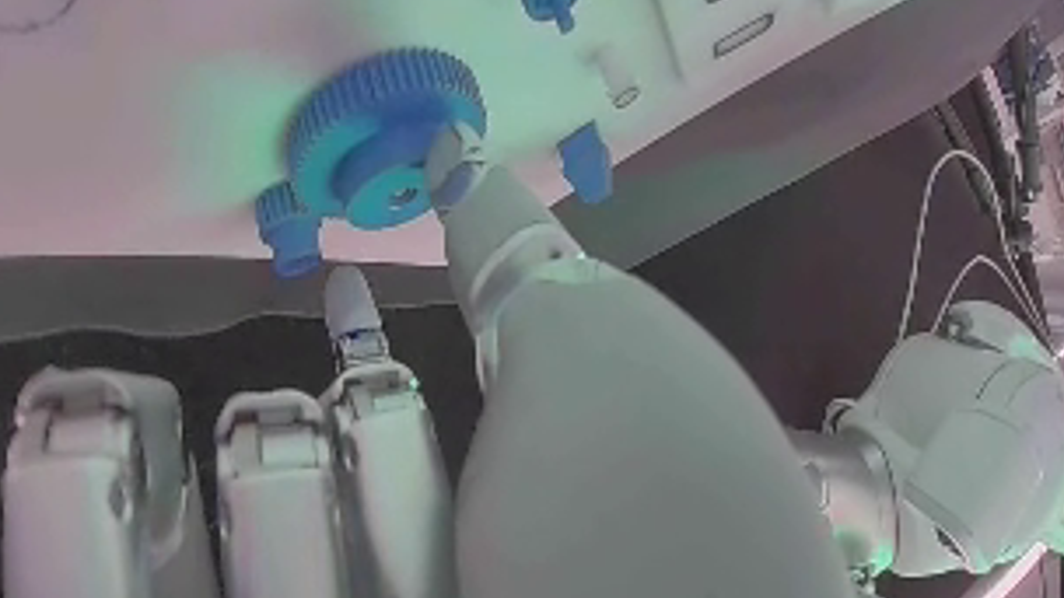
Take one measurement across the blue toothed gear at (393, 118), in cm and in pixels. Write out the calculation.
Actual size ~ 5.2 cm
Edge pixels: (324, 214), (441, 53)
Apparent size = sqrt((441 - 324)**2 + (214 - 53)**2) = 199 px
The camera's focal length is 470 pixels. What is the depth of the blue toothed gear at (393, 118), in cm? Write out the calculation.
Depth = focal length * actual size / apparent size = 470 * 5.2 / 199 = 12.3 cm
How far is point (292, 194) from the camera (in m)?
0.140
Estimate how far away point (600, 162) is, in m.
0.190
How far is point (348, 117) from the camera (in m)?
0.109
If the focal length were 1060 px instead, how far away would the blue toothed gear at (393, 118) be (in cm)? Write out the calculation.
Depth = focal length * actual size / apparent size = 1060 * 5.2 / 199 = 27.7 cm
